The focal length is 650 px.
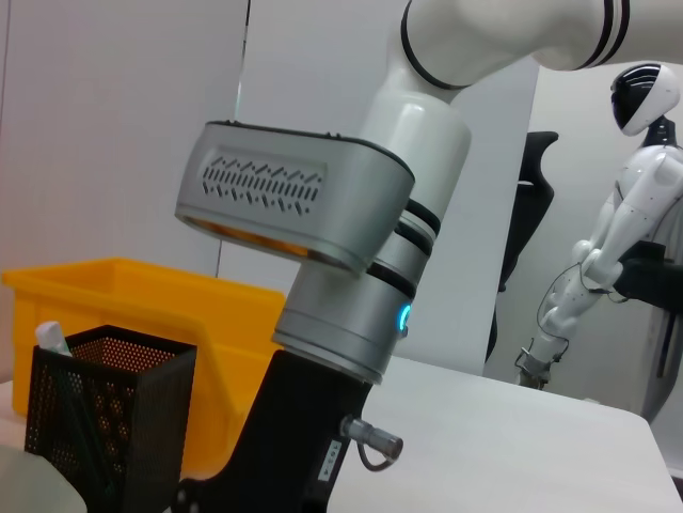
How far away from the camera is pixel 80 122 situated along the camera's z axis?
643 millimetres

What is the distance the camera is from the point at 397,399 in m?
0.714

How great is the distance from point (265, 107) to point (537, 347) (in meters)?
1.420

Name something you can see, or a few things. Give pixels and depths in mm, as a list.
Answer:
- pen holder (108,412): 373 mm
- trash can (159,310): 469 mm

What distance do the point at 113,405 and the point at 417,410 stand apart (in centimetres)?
38.6

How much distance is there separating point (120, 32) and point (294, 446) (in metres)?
0.528

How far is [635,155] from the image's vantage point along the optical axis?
1.913 m

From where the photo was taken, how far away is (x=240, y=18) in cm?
88.5

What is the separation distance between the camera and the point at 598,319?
7.786ft

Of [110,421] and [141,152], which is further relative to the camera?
[141,152]

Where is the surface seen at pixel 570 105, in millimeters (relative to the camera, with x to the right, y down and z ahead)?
(857, -559, 2384)

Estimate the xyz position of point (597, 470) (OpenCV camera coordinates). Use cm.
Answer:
(24.1, 19.5, 60.3)

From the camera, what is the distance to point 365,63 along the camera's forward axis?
862 mm

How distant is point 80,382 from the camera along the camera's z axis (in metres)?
0.375

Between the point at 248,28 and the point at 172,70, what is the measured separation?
17.8 cm

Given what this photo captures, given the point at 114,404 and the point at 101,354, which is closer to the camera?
the point at 114,404

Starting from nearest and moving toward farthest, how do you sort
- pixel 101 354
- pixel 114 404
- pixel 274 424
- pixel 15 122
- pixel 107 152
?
pixel 274 424 < pixel 114 404 < pixel 101 354 < pixel 15 122 < pixel 107 152

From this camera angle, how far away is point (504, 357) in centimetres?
255.6
